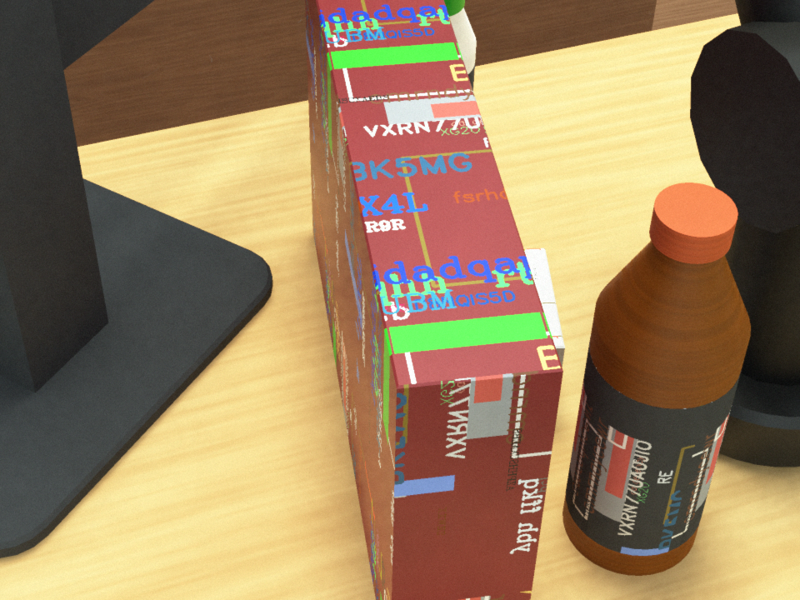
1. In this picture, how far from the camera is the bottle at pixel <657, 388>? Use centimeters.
~54.4 cm.
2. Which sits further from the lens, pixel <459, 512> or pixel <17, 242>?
Pixel <17, 242>.
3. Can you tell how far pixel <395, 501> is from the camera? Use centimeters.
~50.4 cm.
